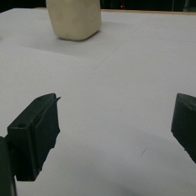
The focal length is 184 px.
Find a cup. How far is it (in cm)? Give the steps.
Position in the image: (75, 18)
Opposite edges: (50, 20), (101, 20)
Size in pixels = 101 - 50 = 51 px
Physical size ~ 9.6 cm
Distance from the camera = focal length * physical size / size in pixels = 184 * 9.6 / 51 = 34.6 cm
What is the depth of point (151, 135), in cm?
16.2
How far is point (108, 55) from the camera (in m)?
0.292
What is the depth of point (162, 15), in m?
0.423
